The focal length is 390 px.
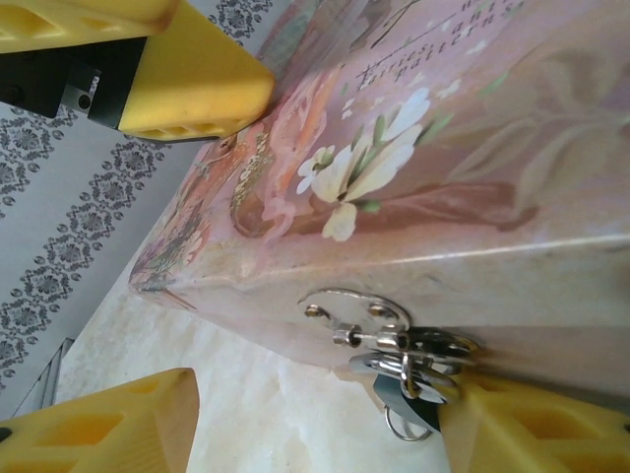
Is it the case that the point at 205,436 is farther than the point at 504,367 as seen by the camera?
Yes

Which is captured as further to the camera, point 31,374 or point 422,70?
point 31,374

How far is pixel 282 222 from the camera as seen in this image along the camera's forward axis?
0.082m

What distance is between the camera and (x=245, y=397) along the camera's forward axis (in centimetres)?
20.1

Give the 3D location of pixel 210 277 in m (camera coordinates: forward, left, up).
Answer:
(0.093, 0.025, -0.009)

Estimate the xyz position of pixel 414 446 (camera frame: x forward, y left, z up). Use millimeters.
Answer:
(123, -32, -66)

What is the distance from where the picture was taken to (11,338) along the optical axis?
0.595 metres

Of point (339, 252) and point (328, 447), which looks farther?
point (328, 447)

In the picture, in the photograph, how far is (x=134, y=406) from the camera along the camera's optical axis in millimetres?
71

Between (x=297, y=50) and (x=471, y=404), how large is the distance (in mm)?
135

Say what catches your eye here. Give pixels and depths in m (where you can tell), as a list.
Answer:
- pink box (463, 168): 0.050 m
- metal hasp (354, 308)
- key (394, 395)
- small wire ring (402, 426)
- padlock (434, 347): 0.069 m

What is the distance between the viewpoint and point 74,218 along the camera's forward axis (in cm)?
60.5

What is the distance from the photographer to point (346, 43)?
11.1cm

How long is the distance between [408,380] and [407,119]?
0.049 m

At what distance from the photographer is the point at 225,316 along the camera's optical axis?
115 mm

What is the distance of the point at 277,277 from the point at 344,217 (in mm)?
17

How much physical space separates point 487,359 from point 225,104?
0.374ft

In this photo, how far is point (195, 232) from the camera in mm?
120
